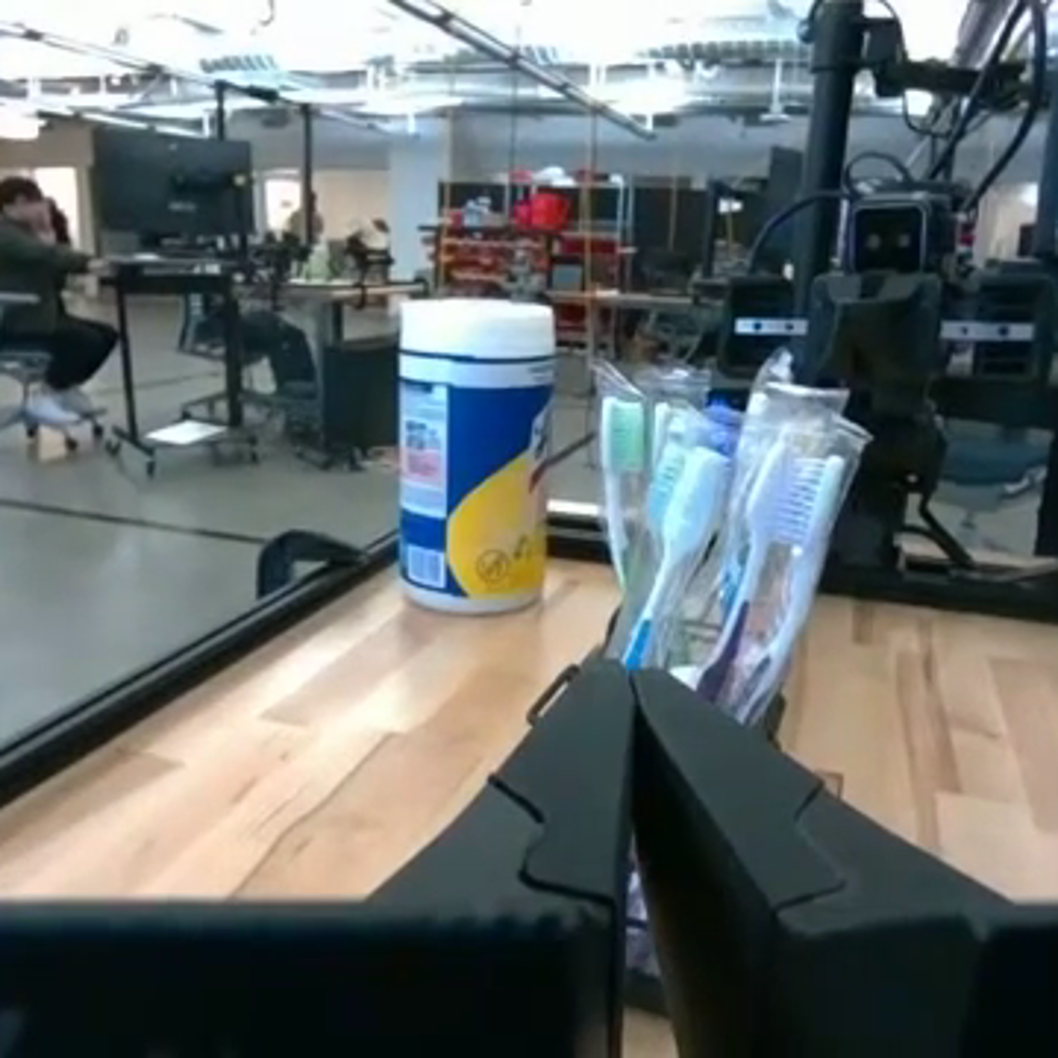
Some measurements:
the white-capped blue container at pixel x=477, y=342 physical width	109 mm
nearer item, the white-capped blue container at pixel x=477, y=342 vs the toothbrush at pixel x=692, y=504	The toothbrush
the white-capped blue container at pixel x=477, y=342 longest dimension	234 mm
